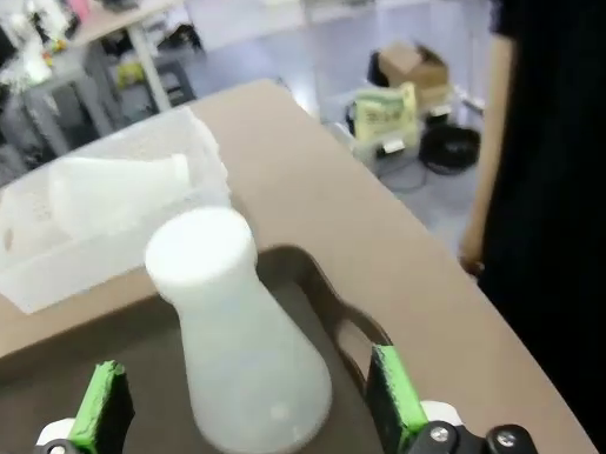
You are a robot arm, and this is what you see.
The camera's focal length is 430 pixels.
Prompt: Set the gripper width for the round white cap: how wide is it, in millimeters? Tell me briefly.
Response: Just about 49mm.

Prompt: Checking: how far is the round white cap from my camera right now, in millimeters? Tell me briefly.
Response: 185mm.

